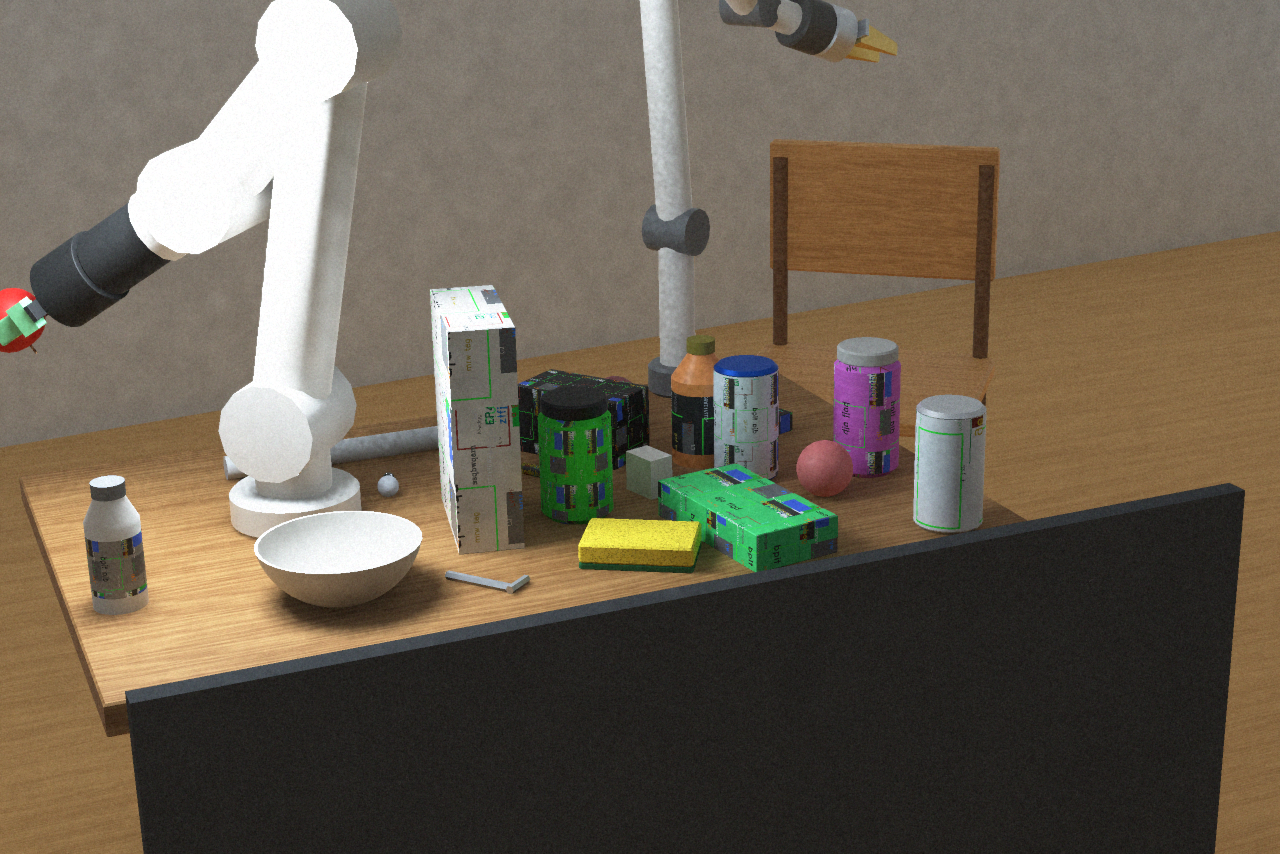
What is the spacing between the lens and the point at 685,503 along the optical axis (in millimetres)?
1900

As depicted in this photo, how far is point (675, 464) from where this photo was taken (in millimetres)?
2091

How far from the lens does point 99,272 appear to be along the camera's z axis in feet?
6.213

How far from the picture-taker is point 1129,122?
6.079 metres

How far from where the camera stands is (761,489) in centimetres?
190.9

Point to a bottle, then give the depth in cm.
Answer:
(114, 549), 173.3 cm

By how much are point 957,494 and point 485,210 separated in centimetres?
339.7

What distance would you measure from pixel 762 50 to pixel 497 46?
2.590 ft

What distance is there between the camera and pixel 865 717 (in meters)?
1.543

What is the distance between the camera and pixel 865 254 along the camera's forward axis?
3680 millimetres

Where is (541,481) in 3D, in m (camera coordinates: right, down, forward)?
(-0.096, 0.053, 1.939)

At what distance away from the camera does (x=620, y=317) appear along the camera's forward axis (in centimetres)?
541.7

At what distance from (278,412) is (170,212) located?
0.210 metres

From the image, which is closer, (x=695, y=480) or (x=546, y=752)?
(x=546, y=752)

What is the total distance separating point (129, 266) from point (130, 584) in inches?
12.82

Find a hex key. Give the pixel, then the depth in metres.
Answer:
(488, 582), 1.788 metres

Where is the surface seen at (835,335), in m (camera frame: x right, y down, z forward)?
(0.539, -0.252, 5.462)

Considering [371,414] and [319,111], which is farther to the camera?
[371,414]

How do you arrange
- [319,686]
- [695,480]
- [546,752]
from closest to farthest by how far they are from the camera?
1. [319,686]
2. [546,752]
3. [695,480]
